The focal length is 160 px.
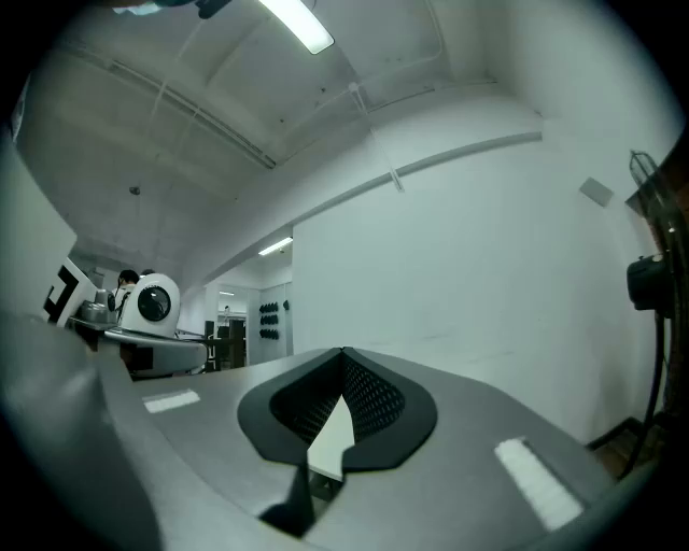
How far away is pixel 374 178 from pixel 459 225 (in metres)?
0.673

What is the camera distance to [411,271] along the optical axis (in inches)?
34.12

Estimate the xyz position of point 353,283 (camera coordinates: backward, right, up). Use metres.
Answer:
(-1.032, 0.053, -0.087)

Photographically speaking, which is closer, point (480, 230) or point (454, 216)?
point (480, 230)

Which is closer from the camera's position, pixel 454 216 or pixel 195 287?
pixel 454 216

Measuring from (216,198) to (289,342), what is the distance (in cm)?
342.7

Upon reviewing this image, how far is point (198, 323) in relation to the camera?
3373mm

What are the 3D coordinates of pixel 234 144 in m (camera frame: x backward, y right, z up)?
(-1.530, -1.434, 1.619)

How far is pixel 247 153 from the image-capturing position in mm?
1713

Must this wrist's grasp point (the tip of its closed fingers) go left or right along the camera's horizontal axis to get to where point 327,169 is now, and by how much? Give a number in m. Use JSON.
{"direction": "left", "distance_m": 0.161}

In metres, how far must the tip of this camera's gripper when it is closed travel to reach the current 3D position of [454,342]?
0.842

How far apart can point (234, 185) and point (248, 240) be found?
1499 mm

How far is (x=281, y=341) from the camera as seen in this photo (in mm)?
3467

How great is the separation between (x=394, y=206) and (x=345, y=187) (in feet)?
1.466

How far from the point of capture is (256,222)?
6.122 feet

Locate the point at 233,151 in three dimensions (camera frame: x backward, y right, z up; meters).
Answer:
(-1.792, -1.665, 1.765)

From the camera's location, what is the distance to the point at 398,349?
79.9 cm

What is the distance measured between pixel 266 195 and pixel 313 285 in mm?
1566

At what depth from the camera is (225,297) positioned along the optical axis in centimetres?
380.0

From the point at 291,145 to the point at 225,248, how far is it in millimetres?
1867

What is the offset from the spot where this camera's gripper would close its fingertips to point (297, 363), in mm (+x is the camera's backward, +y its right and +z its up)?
(22, -21, -1)

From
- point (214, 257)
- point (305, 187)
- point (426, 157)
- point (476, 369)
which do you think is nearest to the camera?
point (476, 369)

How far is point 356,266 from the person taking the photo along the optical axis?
1.051 meters

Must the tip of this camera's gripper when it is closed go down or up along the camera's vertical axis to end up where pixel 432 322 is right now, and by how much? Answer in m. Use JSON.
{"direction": "down", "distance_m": 0.215}

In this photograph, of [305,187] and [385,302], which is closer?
[385,302]

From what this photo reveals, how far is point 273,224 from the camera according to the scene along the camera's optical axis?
161.8 cm

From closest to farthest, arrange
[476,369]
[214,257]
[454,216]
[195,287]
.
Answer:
[476,369] → [454,216] → [214,257] → [195,287]
